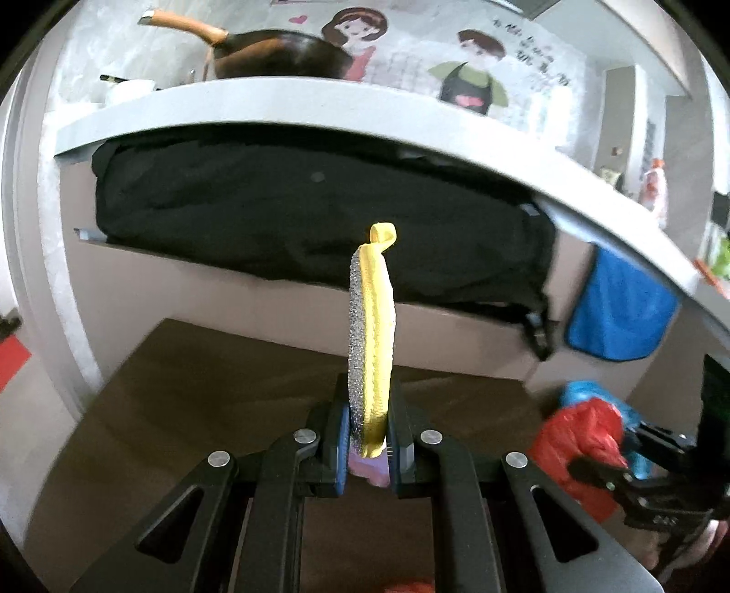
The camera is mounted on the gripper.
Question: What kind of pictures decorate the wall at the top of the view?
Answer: Cartoon figures of people are printed there, along with a small heart and some writing.

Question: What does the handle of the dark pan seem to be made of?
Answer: Light brown wood

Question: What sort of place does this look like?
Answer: It looks like a kitchen area, with a pan up on a curved pale counter or shelf.

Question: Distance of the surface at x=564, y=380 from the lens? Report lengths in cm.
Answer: I'd estimate 41 centimetres.

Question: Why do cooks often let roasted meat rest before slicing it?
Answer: Resting helps the meat hold on to its juices when it is cut.

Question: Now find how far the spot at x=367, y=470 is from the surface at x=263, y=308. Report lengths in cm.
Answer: ~24 centimetres

